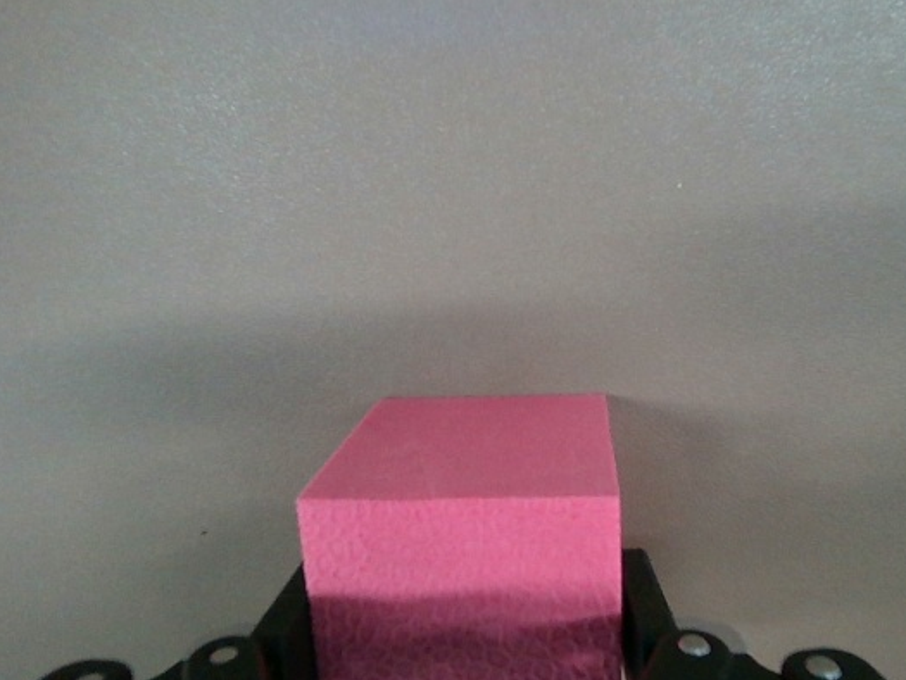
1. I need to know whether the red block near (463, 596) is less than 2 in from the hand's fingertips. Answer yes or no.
yes
